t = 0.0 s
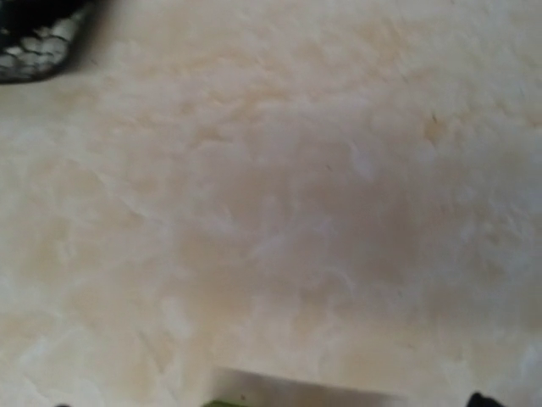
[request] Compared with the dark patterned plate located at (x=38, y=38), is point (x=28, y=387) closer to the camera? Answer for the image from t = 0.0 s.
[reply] yep
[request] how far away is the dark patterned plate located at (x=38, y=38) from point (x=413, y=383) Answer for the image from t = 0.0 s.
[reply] 12.9 inches
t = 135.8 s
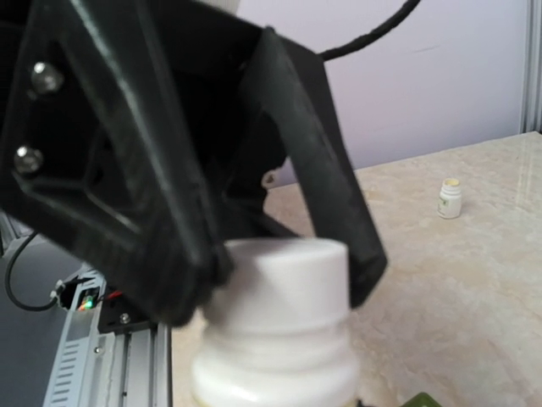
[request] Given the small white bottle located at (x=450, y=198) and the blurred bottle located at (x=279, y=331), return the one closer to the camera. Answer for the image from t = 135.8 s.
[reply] the blurred bottle
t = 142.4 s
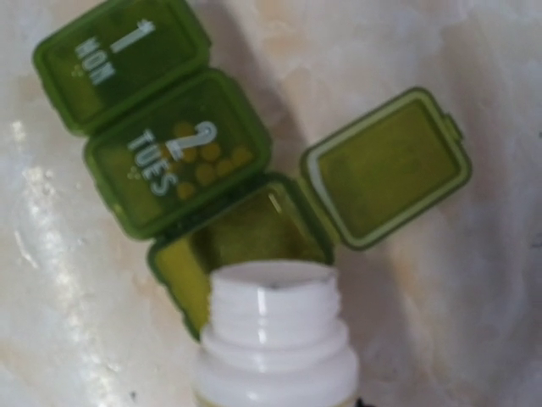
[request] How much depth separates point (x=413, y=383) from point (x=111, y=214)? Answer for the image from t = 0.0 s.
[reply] 1.4 inches
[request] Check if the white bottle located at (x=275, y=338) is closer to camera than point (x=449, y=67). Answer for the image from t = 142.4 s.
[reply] yep
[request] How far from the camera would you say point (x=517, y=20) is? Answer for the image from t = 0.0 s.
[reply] 11.0 inches
